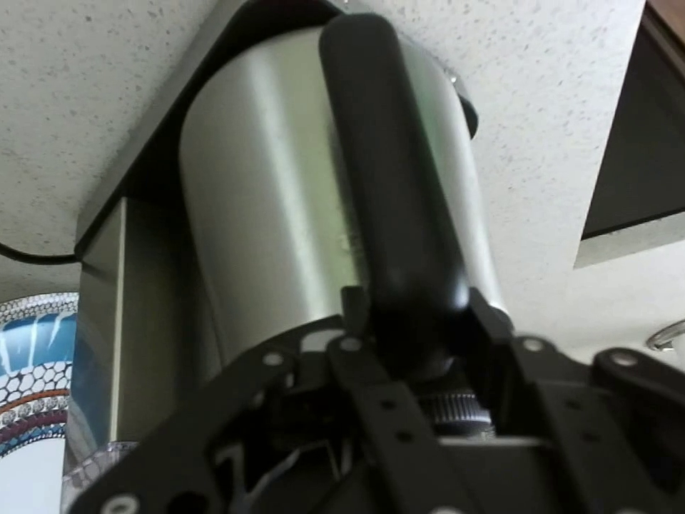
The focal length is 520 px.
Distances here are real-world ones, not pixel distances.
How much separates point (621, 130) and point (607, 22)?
40.4 cm

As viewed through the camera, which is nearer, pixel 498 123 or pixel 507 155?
pixel 498 123

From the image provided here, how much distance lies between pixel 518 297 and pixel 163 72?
19.76 inches

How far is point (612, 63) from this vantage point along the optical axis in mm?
359

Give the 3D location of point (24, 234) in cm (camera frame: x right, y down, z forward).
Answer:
(-24.2, -1.7, 38.5)

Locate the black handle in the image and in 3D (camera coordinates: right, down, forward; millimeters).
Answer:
[388, 171], at (13, -25, 157)

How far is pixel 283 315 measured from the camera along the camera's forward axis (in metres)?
0.178

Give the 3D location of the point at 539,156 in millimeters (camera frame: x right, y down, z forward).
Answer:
(156, -80, 427)

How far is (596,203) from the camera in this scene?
643 mm

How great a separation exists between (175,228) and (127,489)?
0.275 meters

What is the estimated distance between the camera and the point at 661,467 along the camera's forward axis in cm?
11.4

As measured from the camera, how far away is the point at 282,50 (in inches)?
8.12

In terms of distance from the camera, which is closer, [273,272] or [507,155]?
[273,272]

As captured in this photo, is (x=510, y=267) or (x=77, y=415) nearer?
(x=77, y=415)

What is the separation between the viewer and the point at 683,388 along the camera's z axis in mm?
113

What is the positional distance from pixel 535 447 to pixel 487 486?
14 millimetres

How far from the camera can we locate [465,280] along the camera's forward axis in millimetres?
152

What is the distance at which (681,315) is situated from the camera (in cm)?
82.0
